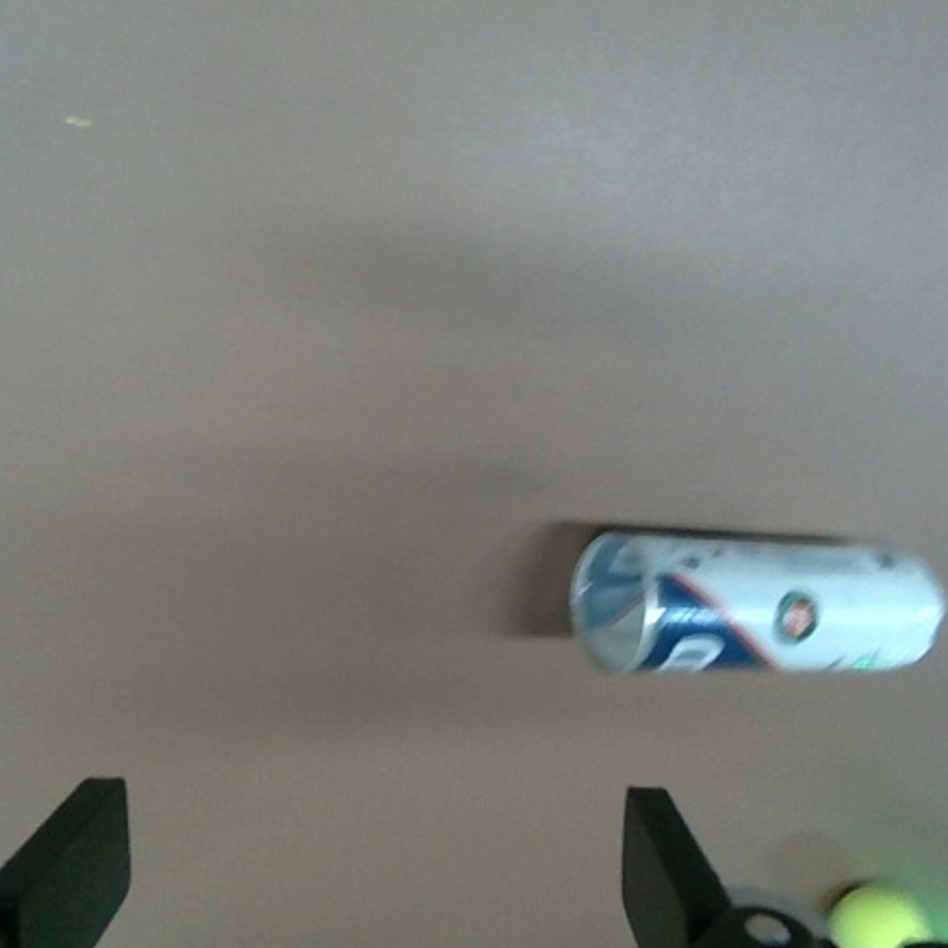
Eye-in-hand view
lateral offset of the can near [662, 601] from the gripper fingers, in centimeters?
The arm's lateral step to align the jaws with the can near [662, 601] is 12.9cm right.

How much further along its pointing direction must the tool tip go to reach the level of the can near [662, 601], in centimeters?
The axial distance from the jaws to the can near [662, 601] is 26.8cm.

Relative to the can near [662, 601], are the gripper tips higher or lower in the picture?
In the picture, the gripper tips appear lower than the can near [662, 601].

